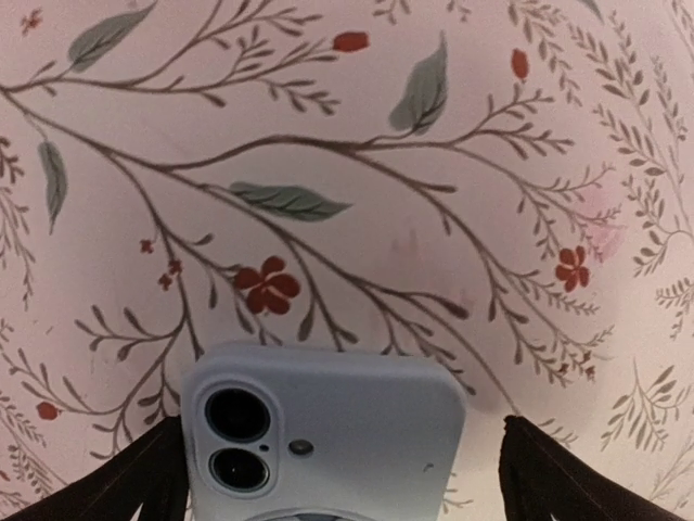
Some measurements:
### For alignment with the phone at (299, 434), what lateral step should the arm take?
left by 0.012 m

